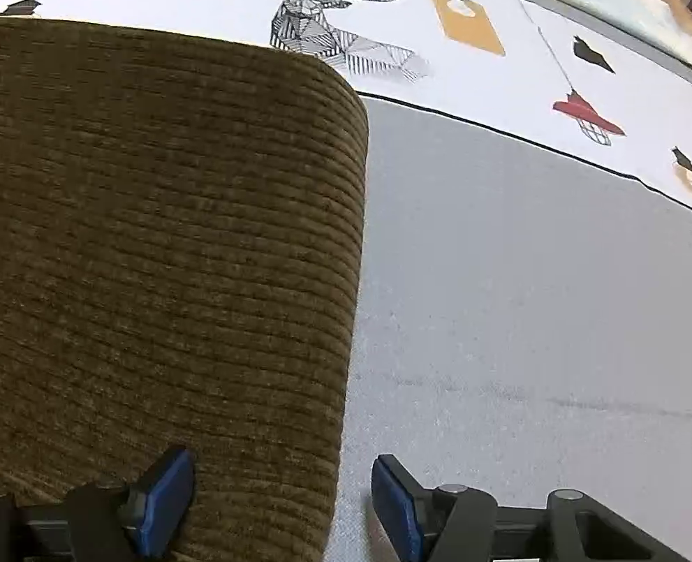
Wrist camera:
Who's farther from the camera here, point (669, 165) or point (52, 408)?
=> point (669, 165)
What's the z-distance of point (386, 545) from the camera? (in mm)
=> 172 mm
In three-dimensional space, how far apart are point (656, 125) and point (669, 165)? (in mm)
=> 72 mm
Which of point (656, 125) or point (534, 302) is the shorter distance from the camera?
=> point (534, 302)
Determine whether point (329, 215) or point (554, 375) is closer to the camera.
=> point (329, 215)
